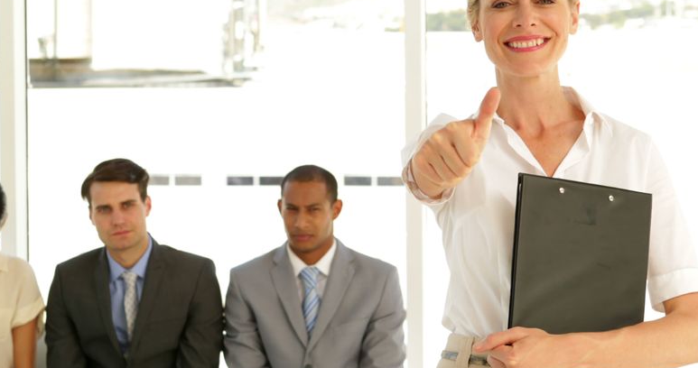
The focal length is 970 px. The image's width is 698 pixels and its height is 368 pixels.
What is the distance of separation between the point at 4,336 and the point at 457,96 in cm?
204

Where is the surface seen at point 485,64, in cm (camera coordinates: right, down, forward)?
(57, -50, 410)

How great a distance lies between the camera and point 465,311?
4.51 feet

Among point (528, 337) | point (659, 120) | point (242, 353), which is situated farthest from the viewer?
point (659, 120)

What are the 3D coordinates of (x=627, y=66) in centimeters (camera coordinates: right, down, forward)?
(114, -49, 406)

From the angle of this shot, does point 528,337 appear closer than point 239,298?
Yes

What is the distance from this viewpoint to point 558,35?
1355 mm

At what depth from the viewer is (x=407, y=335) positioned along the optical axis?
414cm

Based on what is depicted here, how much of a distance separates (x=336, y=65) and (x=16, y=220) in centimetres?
155

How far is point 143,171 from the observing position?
3.54 metres

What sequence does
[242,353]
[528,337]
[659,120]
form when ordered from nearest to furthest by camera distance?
[528,337] < [242,353] < [659,120]

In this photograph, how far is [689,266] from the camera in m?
1.35

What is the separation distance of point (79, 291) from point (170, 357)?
400 millimetres

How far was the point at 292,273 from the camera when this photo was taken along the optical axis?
136 inches

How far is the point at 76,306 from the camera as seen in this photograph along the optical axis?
3.39 m

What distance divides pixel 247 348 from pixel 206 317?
0.18 meters

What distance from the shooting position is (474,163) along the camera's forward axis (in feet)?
3.95

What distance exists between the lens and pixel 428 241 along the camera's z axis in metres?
4.10

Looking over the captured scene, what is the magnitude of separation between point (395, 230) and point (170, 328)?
1.17 metres

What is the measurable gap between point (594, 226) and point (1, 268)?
2.70 meters

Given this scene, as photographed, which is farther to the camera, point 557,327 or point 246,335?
point 246,335

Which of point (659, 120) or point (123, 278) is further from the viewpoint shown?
point (659, 120)

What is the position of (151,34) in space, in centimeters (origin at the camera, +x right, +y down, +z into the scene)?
(-87, -66, 423)
